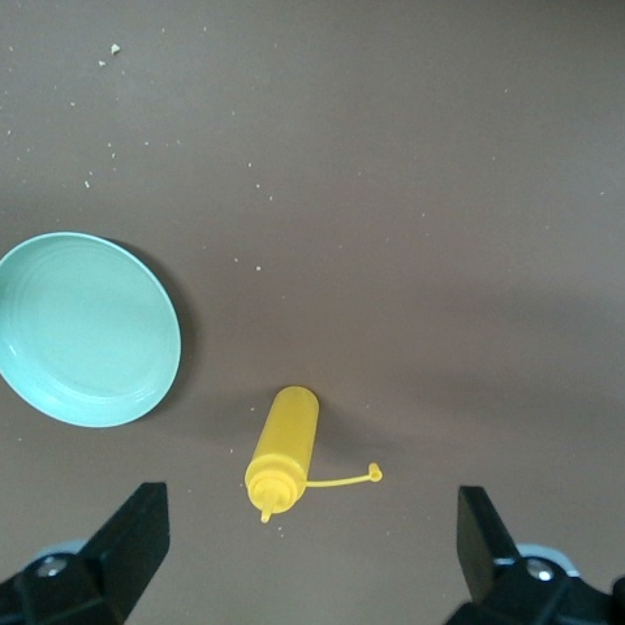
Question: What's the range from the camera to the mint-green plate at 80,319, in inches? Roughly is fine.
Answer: I'd estimate 20 in.

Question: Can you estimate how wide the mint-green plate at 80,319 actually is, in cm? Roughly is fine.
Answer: About 20 cm across.

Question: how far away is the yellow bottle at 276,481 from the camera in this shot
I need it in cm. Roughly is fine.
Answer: The yellow bottle at 276,481 sits about 38 cm away.

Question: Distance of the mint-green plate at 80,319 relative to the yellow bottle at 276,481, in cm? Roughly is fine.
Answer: 28 cm or so.

